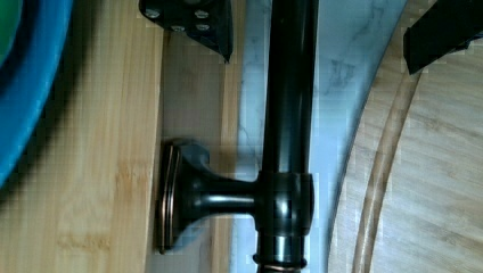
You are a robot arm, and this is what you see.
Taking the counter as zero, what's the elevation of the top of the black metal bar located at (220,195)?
9.0 centimeters
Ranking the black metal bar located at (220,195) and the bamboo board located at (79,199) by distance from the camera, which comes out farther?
the black metal bar
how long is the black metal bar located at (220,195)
2.4 centimeters
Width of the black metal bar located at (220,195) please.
1.5 centimeters
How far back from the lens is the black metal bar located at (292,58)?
15.4 centimeters
